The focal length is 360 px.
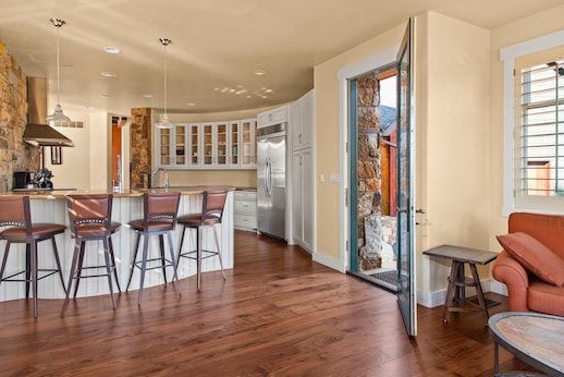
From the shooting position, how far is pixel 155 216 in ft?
11.1

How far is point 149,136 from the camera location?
7.59 meters

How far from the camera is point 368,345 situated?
2.56 metres

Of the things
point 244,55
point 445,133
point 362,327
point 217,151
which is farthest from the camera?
point 217,151

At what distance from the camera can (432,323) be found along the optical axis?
9.79 ft

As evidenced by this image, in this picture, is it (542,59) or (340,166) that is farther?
(340,166)

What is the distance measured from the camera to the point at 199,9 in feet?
10.1

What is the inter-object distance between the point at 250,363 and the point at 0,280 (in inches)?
93.1

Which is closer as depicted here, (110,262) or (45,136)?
(110,262)

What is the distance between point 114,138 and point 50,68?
13.6ft

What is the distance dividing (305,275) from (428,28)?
2.88m

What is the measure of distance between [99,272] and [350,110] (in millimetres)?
3261

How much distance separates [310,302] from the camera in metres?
3.38

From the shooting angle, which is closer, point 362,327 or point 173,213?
point 362,327

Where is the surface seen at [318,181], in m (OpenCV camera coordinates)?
(0.49, -0.10, 4.84)

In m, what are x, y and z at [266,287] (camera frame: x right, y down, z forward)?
(-0.17, 1.04, 3.80)

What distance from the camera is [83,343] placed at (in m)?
2.53

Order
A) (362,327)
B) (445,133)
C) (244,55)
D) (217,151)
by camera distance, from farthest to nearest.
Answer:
(217,151)
(244,55)
(445,133)
(362,327)

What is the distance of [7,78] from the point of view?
155 inches

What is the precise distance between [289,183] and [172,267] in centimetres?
263

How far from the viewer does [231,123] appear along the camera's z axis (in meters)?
7.61

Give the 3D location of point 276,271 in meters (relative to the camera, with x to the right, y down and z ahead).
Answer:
(-0.08, 1.01, 4.39)

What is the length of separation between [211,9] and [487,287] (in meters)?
3.79
